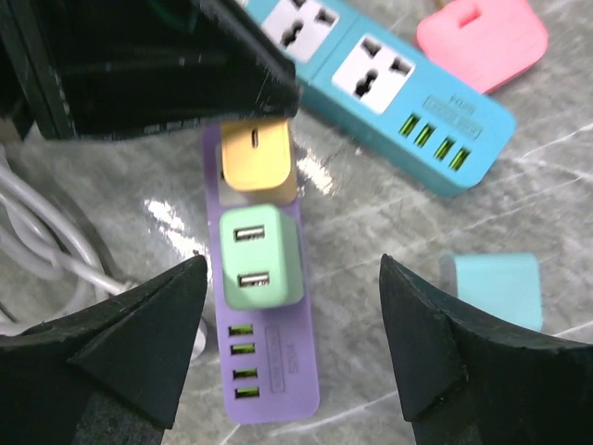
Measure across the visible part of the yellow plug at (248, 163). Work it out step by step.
True size ≈ 2.9 cm
Edges: (222, 166), (294, 160)
Size in pixels = √((294 − 222)² + (166 − 160)²) = 72 px
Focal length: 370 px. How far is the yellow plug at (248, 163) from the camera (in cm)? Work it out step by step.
Distance = focal length × true size ÷ size in pixels = 370 × 2.9 ÷ 72 = 14.9 cm
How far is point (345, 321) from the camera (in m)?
0.213
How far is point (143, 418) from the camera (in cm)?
9.4
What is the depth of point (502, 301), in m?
0.183
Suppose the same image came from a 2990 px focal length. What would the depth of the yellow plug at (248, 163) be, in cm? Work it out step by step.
Distance = focal length × true size ÷ size in pixels = 2990 × 2.9 ÷ 72 = 120.4 cm
